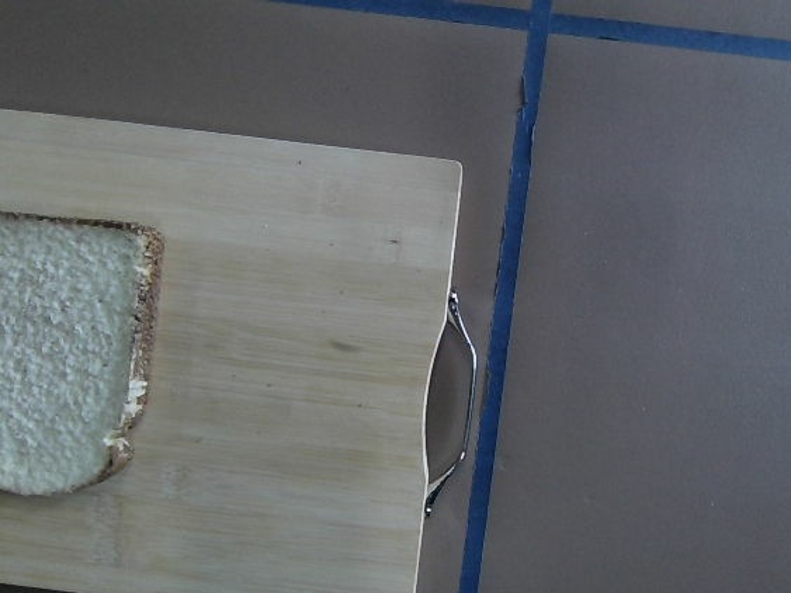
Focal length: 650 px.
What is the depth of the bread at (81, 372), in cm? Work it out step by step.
Actual size: about 13.8 cm
Edges: (81, 219), (81, 486)
Apparent size = 486 - 219 = 267 px
Depth = focal length * actual size / apparent size = 650 * 13.8 / 267 = 33.6 cm
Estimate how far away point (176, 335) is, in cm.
33.7
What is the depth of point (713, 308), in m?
0.348
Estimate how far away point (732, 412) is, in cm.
35.0
